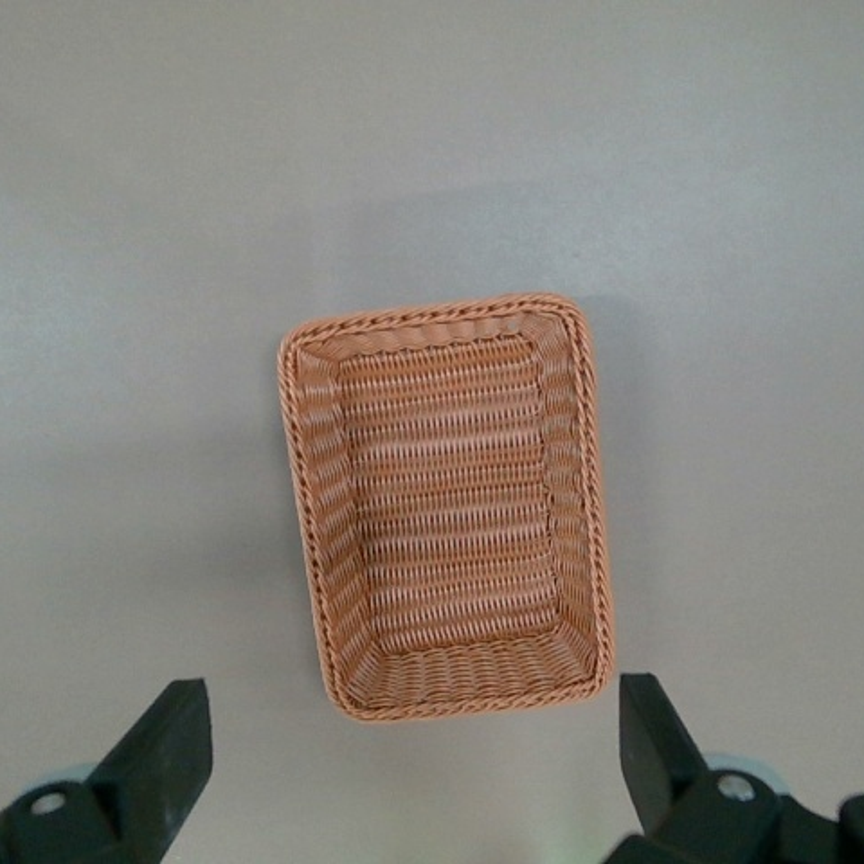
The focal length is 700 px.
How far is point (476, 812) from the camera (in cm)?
65.3
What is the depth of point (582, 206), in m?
0.573
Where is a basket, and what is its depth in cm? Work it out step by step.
Pixel: (443, 422)
Edge pixels: (428, 307), (475, 711)
Apparent size = √((475 − 428)² + (711 − 307)²) = 407 px
Actual size ≈ 33.4 cm
Distance = focal length × actual size ÷ apparent size = 700 × 33.4 ÷ 407 = 57.4 cm
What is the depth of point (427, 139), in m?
0.566
